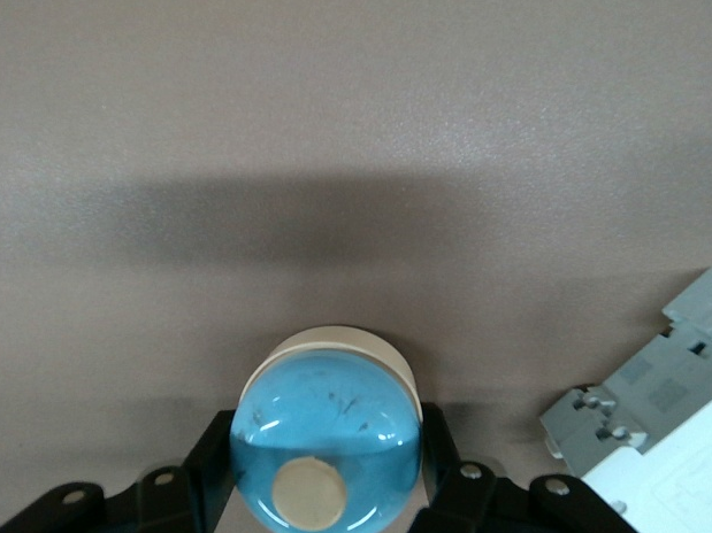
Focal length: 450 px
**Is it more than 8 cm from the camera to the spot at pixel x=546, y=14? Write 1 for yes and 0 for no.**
1

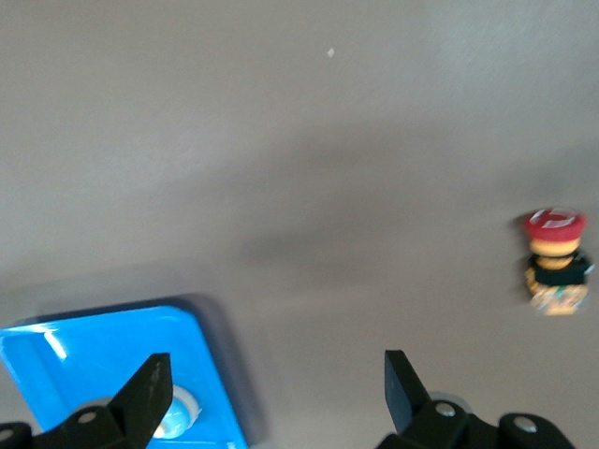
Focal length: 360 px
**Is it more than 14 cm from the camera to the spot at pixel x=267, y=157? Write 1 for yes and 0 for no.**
1

